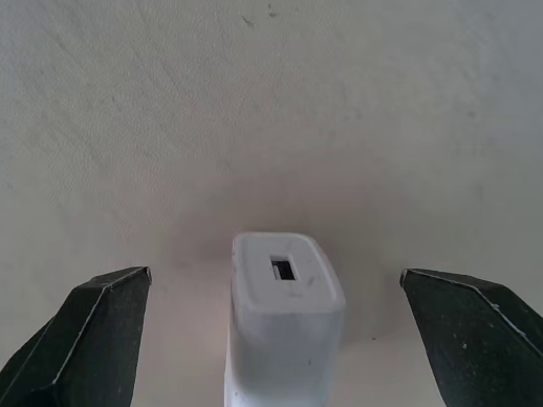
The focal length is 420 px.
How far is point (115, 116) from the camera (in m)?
0.099
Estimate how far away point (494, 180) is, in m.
0.115
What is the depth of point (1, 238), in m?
0.111
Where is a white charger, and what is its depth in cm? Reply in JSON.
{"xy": [288, 303], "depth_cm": 8.0}
